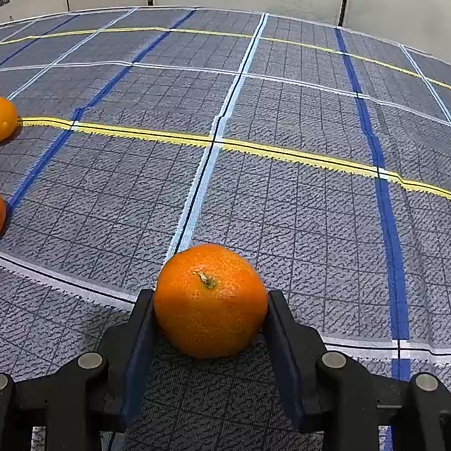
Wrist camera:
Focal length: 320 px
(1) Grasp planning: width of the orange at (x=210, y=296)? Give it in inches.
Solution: Close to 1.5 inches.
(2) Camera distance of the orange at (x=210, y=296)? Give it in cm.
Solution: Looks like 9.8 centimeters.
